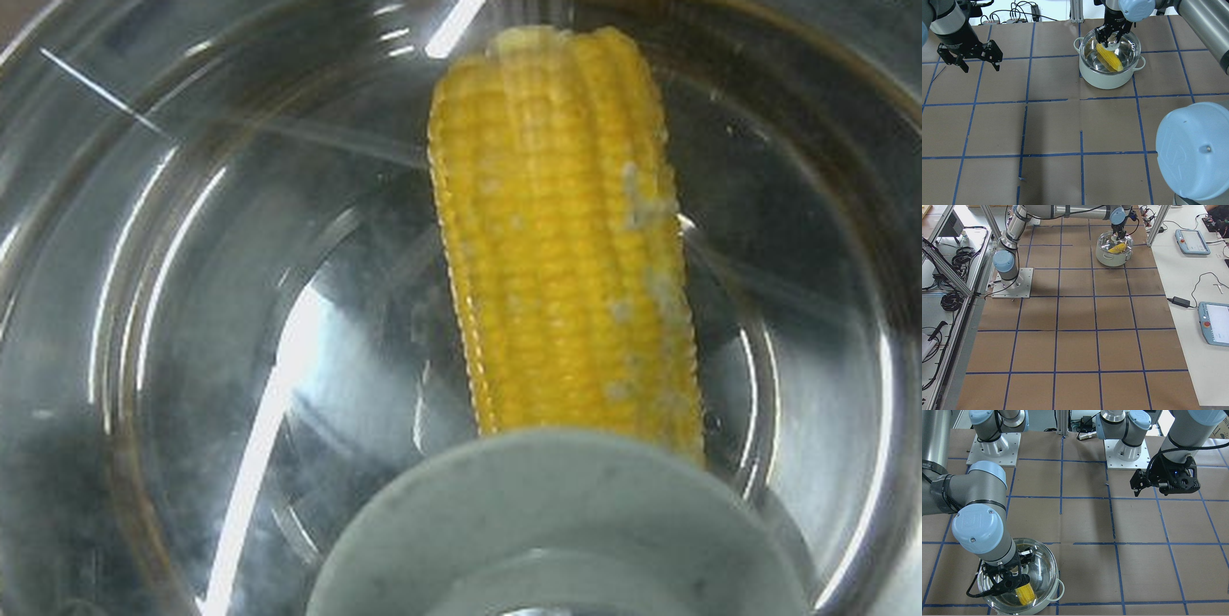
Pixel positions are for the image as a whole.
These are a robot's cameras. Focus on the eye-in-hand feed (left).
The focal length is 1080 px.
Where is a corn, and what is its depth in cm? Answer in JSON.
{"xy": [565, 259], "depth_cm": 21.9}
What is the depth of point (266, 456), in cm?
26.6
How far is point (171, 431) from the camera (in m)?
0.25
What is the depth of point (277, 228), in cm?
25.4
